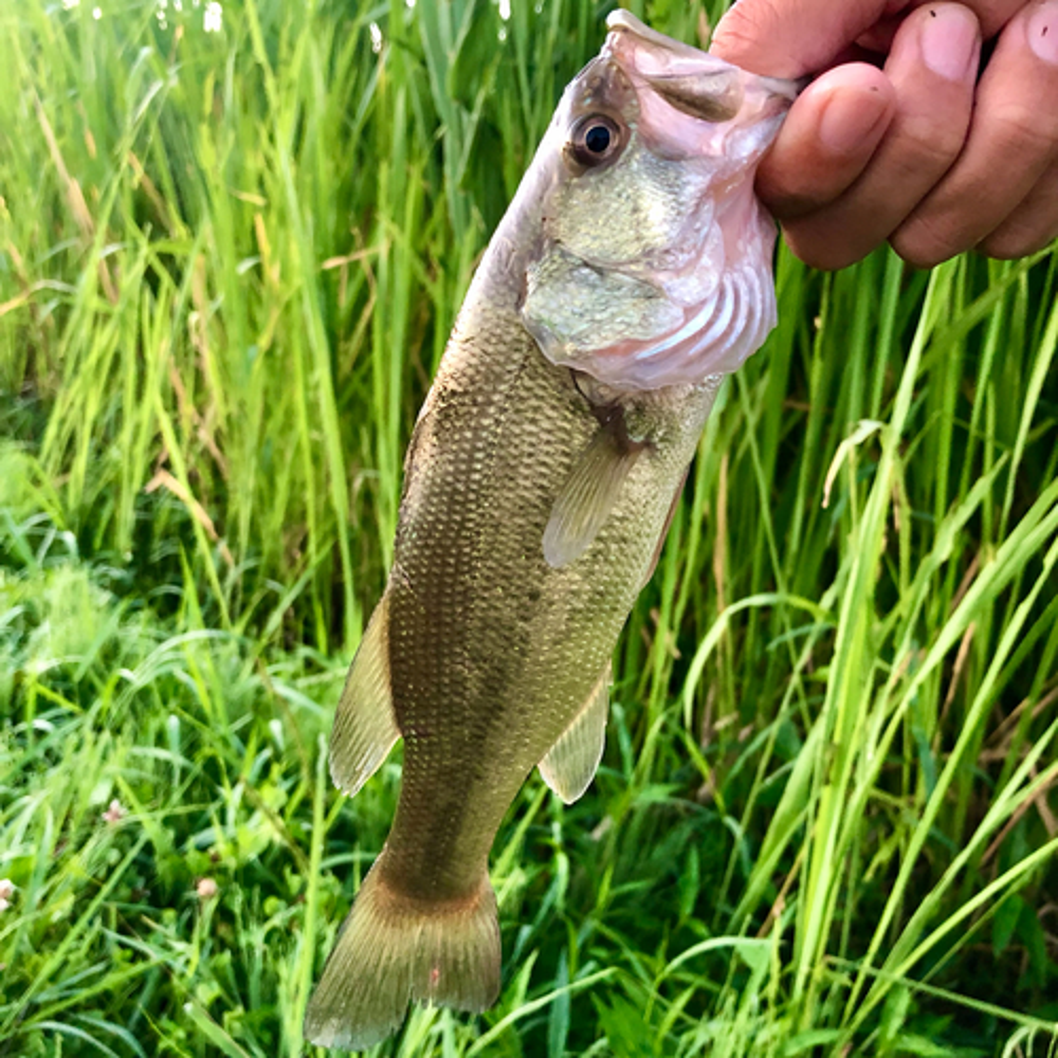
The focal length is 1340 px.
Question: longest dimension the fish @ x=542, y=494
A. 341 mm B. 86 mm C. 215 mm D. 136 mm
Answer: C

Question: What's the actual width across the fish @ x=542, y=494?
A. 55 mm B. 113 mm
Answer: A

Question: How far is the fish @ x=542, y=494 from where the picture was taken?
A. 134 mm B. 275 mm
Answer: B

